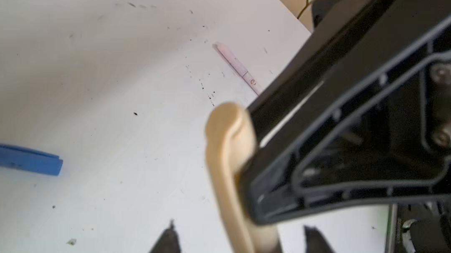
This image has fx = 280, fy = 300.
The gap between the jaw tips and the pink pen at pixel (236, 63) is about 34.4 cm.
